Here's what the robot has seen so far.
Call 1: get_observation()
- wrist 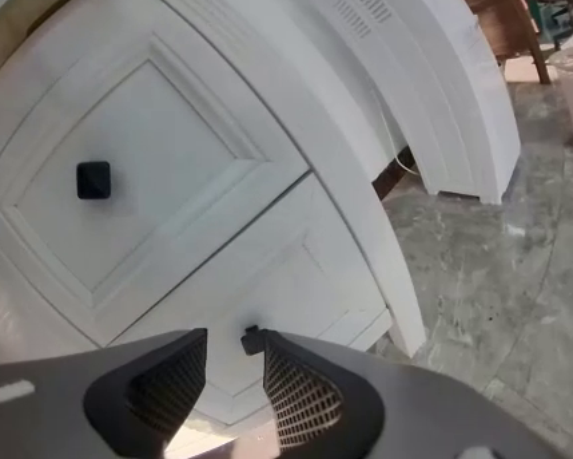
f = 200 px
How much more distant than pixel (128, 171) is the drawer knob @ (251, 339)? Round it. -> Roughly 6 centimeters.
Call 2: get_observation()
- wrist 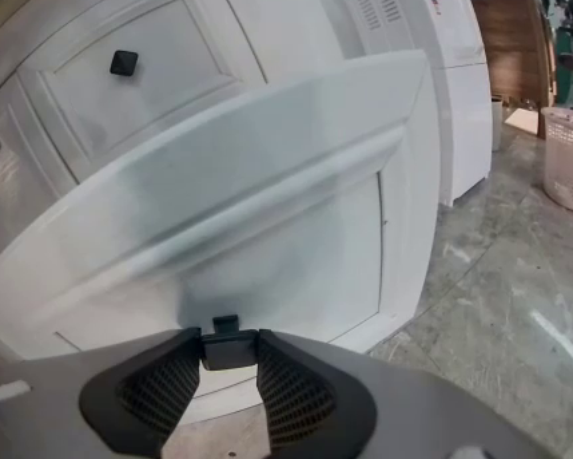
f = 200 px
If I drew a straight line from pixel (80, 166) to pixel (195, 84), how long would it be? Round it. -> About 19 centimeters, straight-line.
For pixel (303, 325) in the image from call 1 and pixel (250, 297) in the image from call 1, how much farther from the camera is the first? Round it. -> Estimated 3 centimeters.
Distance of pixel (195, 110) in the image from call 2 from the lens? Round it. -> Around 22 centimeters.
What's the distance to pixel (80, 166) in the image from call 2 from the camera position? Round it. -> 17 centimeters, roughly.
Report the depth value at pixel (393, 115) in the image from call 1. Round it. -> Looks like 82 centimeters.
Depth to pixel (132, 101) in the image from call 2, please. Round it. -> Approximately 18 centimeters.
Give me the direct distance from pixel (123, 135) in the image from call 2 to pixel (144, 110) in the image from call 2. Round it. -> Roughly 4 centimeters in a straight line.
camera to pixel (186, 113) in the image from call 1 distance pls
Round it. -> Roughly 14 centimeters from the viewpoint.
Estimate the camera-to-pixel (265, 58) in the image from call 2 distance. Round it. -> I'd estimate 23 centimeters.
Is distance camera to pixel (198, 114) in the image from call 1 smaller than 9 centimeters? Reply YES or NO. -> NO
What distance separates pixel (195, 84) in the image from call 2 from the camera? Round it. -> Depth: 21 centimeters.
